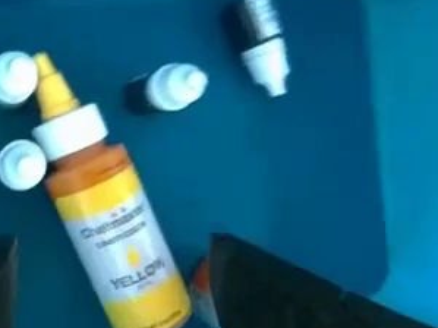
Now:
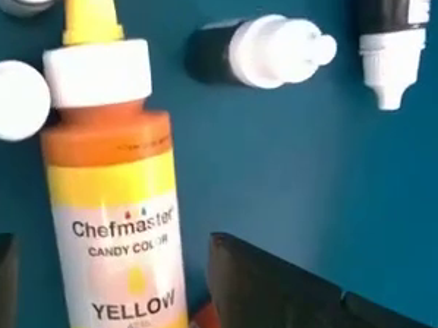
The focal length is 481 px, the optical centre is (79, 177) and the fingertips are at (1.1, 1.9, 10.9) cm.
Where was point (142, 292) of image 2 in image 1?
[139, 262]
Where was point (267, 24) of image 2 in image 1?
[163, 72]
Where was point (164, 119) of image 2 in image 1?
[121, 147]
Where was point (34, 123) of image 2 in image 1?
[39, 174]
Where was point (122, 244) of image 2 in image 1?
[116, 234]
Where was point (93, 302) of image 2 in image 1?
[109, 279]
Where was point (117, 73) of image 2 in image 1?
[82, 128]
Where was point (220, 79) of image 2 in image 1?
[150, 111]
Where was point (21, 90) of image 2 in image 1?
[25, 157]
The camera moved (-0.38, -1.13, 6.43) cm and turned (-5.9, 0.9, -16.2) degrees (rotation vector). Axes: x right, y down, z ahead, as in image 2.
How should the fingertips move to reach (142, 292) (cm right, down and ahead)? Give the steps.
Match in image 1: (139, 262)
Lens distortion: small
With the camera's turn undone = (139, 262) rotated by (5.9, -0.9, 16.2) degrees = (112, 224)
Disparity in y = 224 − 292 = -68 px
Pixels from centre = 224 − 177 = 47 px
Depth = (focal length × move down − pixels from centre × move ahead) / disparity = (481 × (-1.13) − 47 × 6.43) / (-68) = (-543.53 − 302.21) / (-68) = -845.74 / (-68) = 12.4 cm
Right of the camera = (x − centre x) × depth / focal length = (142 − 79) × 12.4 / 481 = 1.6 cm
Down from the camera = (y − centre y) × depth / focal length = (292 − 177) × 12.4 / 481 = 3.0 cm
From the fingertips = (right, down, depth) − fingertips = (1.6, 3.0, 12.4) − (1.1, 1.9, 10.9) = (0.5, 1.1, 1.5) cm
Would closing now pinch that exact spot? maybe
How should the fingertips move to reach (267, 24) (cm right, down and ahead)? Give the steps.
Match in image 1: (163, 72)
Lens distortion: small
With the camera's turn undone = (163, 72) rotated by (5.9, -0.9, 16.2) degrees = (191, 47)
Disparity in x = 191 − 267 = -76 px
Pixels from centre = 191 − 79 = 112 px
Depth = (focal length × move right − pixels from centre × move ahead) / disparity = (481 × (-0.38) − 112 × 6.43) / (-76) = (-182.78 − 720.16) / (-76) = -902.94 / (-76) = 11.9 cm
Right of the camera = (x − centre x) × depth / focal length = (267 − 79) × 11.9 / 481 = 4.7 cm
Down from the camera = (y − centre y) × depth / focal length = (24 − 177) × 11.9 / 481 = -3.8 cm
From the fingertips = (right, down, depth) − fingertips = (4.7, -3.8, 11.9) − (1.1, 1.9, 10.9) = (3.6, -5.7, 1.0) cm
Would closing now pinch that exact spot? no
